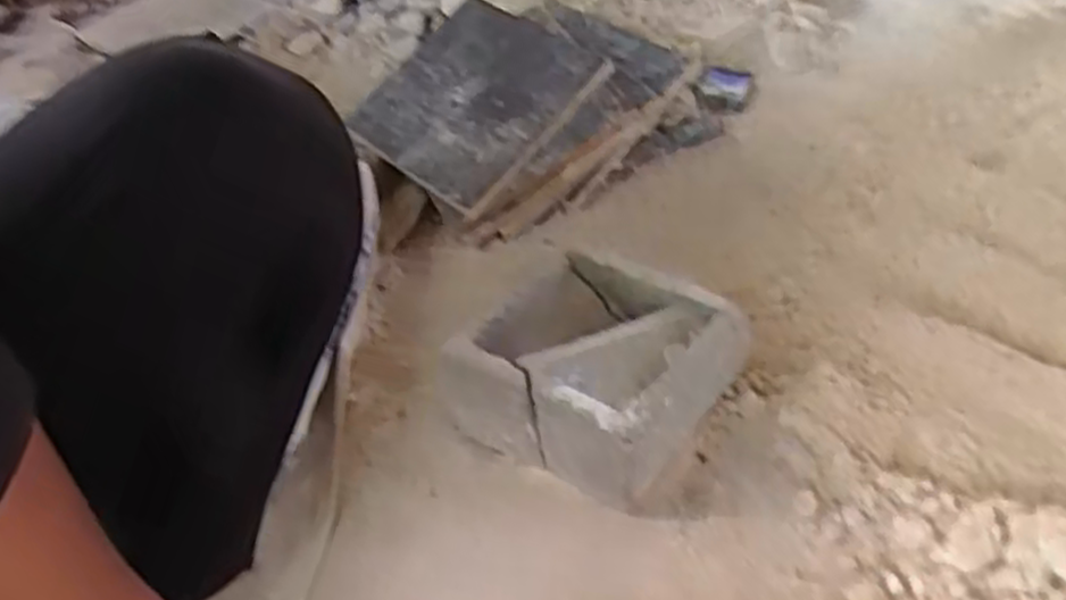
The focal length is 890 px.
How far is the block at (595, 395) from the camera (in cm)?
81.6
